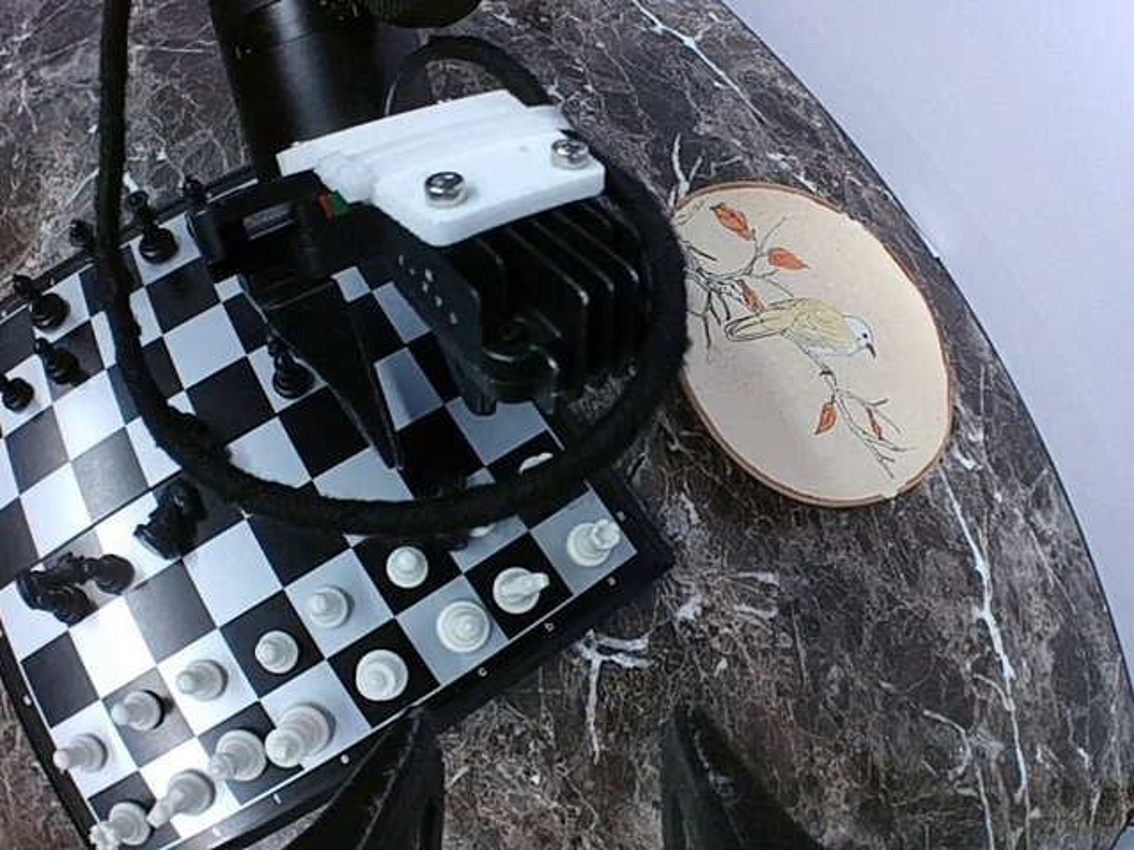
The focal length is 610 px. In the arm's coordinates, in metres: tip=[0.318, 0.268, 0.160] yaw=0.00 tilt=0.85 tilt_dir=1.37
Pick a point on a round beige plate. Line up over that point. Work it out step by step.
Round beige plate: at (817, 372)
Where the gripper would land: (473, 691)
Offset right in the picture ~ 0.178 m
Offset up in the picture ~ 0.154 m
Picture right, in the arm's axes = (cos(yaw), sin(yaw)) = (cos(0.00), sin(0.00)) = (1.000, 0.000)
Picture up, in the arm's axes = (-sin(yaw), cos(yaw)) = (0.000, 1.000)
Move = offset right * picture right + offset up * picture up = 0.178 * (1.000, 0.000) + 0.154 * (0.000, 1.000) = (0.178, 0.154) m
Target = tip + move = (0.318, 0.268) + (0.178, 0.154) = (0.496, 0.422) m
Distance to move = sqrt(0.178**2 + 0.154**2) = 0.235 m
Lined up to begin with (within 0.02 m)? 0.235 >= 0.02, so no
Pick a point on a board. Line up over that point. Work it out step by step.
Board: at (84, 473)
Where the gripper would land: (473, 691)
Offset right in the picture ~ -0.172 m
Offset up in the picture ~ 0.071 m
Picture right, in the arm's axes = (cos(yaw), sin(yaw)) = (cos(0.00), sin(0.00)) = (1.000, 0.000)
Picture up, in the arm's axes = (-sin(yaw), cos(yaw)) = (0.000, 1.000)
Move = offset right * picture right + offset up * picture up = -0.172 * (1.000, 0.000) + 0.071 * (0.000, 1.000) = (-0.172, 0.071) m
Target = tip + move = (0.318, 0.268) + (-0.172, 0.071) = (0.146, 0.339) m
Distance to move = sqrt((-0.172)**2 + 0.071**2) = 0.186 m
Lined up to begin with (within 0.02 m)? 0.186 >= 0.02, so no
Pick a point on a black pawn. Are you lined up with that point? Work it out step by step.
Black pawn: at (160, 243)
Where the gripper would land: (473, 691)
Offset right in the picture ~ -0.162 m
Offset up in the picture ~ 0.183 m
Picture right, in the arm's axes = (cos(yaw), sin(yaw)) = (cos(0.00), sin(0.00)) = (1.000, 0.000)
Picture up, in the arm's axes = (-sin(yaw), cos(yaw)) = (0.000, 1.000)
Move = offset right * picture right + offset up * picture up = -0.162 * (1.000, 0.000) + 0.183 * (0.000, 1.000) = (-0.162, 0.183) m
Target = tip + move = (0.318, 0.268) + (-0.162, 0.183) = (0.156, 0.451) m
Distance to move = sqrt((-0.162)**2 + 0.183**2) = 0.244 m
Lined up (within 0.02 m)? 0.244 >= 0.02, so no
